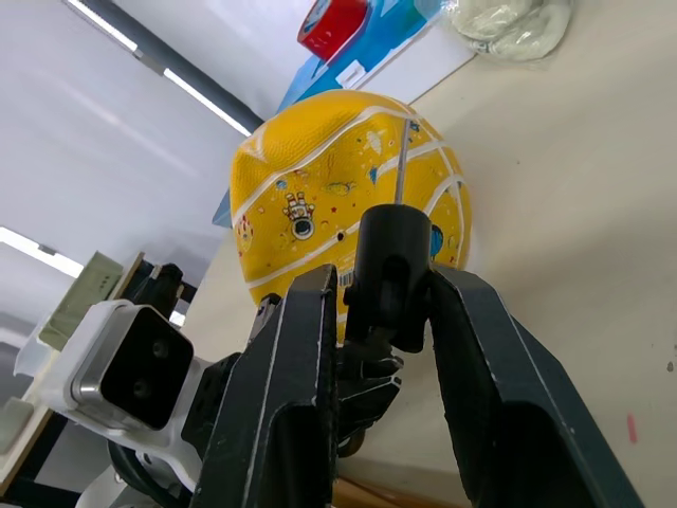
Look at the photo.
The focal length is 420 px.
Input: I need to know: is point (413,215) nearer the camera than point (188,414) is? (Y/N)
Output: Y.
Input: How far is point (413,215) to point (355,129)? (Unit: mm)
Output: 154
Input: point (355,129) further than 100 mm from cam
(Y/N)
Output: Y.
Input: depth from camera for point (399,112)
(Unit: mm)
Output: 234
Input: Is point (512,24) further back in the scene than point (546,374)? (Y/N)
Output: Y.
